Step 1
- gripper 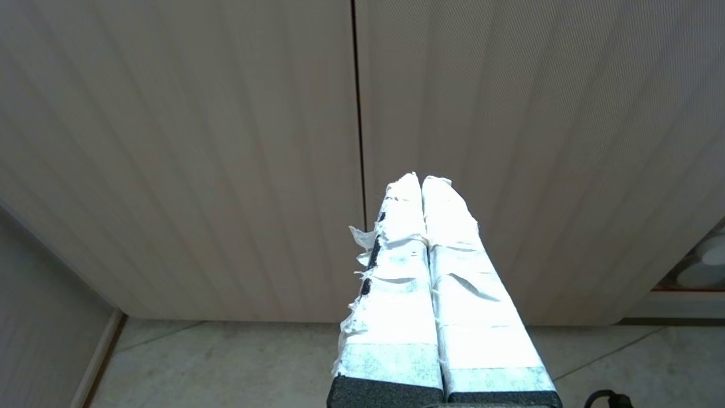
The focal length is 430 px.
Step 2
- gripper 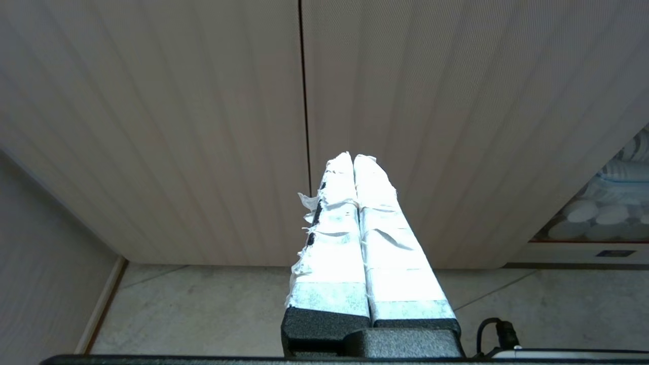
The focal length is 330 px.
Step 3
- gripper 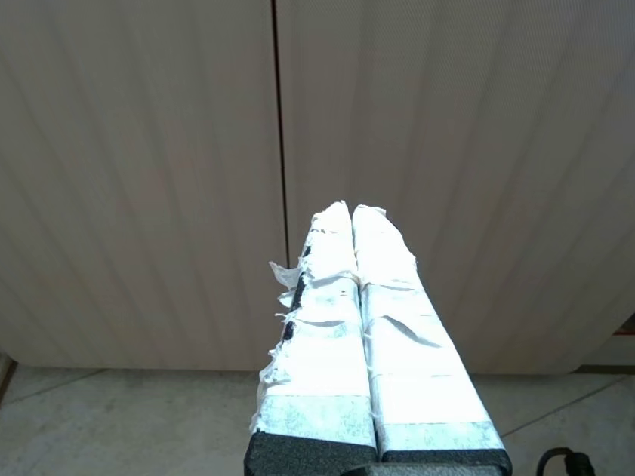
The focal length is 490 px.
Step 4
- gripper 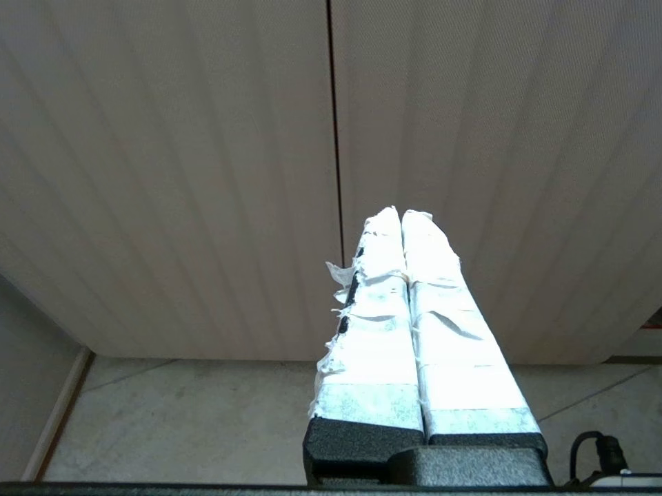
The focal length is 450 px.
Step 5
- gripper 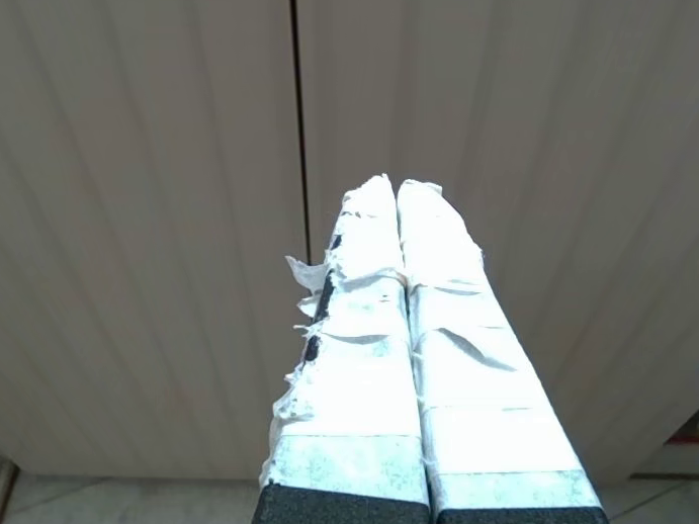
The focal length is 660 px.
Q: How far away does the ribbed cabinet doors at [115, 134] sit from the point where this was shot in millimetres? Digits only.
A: 397
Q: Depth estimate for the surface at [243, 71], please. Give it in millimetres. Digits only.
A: 357
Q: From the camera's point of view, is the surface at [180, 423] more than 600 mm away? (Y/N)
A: Y
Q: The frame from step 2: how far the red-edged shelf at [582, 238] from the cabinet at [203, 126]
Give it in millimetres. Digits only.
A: 807
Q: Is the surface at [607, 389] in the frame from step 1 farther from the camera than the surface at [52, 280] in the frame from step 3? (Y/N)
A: Y
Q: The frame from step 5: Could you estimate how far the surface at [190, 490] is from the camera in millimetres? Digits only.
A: 963
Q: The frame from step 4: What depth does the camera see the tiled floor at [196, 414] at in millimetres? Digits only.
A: 746
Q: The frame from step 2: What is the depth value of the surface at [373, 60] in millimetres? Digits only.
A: 332
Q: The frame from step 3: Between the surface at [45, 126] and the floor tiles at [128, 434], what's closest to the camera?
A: surface at [45, 126]
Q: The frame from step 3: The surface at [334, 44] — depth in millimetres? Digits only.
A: 324
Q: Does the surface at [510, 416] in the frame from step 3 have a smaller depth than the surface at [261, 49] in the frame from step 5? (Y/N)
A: N
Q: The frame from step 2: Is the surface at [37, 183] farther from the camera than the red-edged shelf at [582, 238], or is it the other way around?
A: red-edged shelf at [582, 238]
